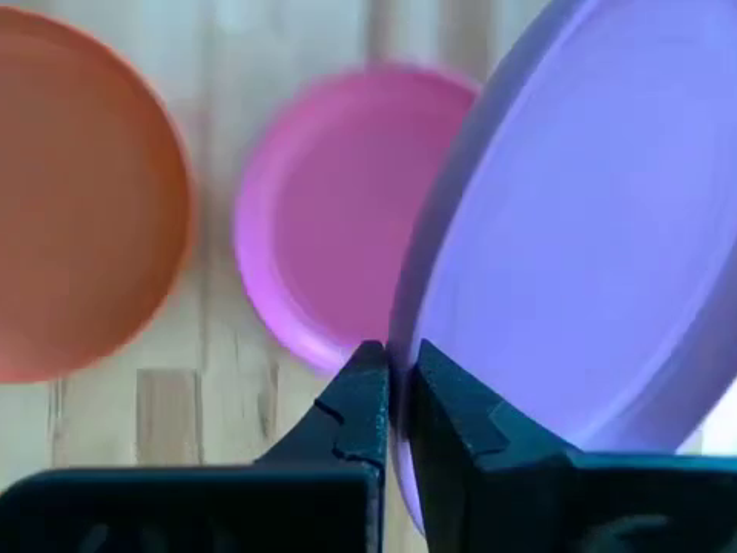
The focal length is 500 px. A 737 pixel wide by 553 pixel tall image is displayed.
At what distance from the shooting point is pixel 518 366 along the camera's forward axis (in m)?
0.150

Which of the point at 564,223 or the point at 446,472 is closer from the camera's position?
the point at 446,472

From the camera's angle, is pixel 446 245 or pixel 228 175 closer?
pixel 446 245

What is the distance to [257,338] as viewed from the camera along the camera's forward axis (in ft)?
1.047

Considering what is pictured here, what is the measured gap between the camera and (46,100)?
273 mm

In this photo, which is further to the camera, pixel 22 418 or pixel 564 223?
pixel 22 418

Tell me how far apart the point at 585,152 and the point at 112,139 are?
257 mm

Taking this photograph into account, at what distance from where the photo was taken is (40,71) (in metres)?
0.267

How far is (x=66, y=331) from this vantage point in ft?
0.939

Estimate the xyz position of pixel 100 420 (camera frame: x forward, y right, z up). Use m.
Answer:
(0.304, -0.168, -0.090)

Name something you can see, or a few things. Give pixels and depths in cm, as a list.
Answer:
- purple plate [631, 231]: 16.2 cm

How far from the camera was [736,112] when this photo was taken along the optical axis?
166 millimetres

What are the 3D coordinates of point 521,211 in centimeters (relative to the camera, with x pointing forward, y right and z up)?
(13.0, 3.9, 1.7)

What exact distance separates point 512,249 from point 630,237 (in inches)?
2.18

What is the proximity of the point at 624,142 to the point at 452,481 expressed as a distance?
0.383 ft

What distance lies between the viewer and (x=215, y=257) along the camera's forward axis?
1.012 feet

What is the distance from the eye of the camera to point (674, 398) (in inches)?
7.64

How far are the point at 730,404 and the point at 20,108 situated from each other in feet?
1.742
